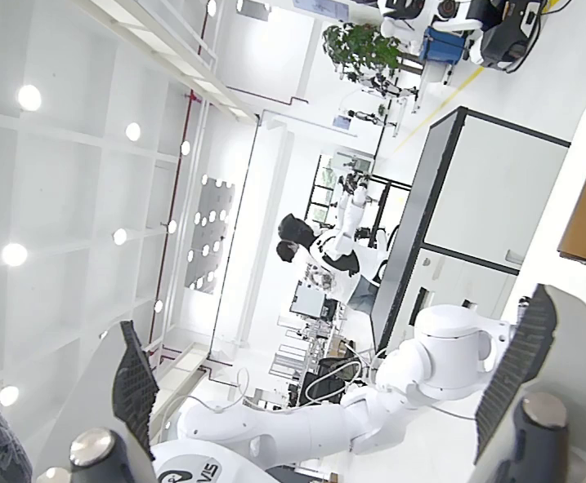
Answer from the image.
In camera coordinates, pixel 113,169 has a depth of 5.03 m.
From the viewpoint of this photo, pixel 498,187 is 1.04 m away.
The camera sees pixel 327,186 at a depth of 6.40 m.
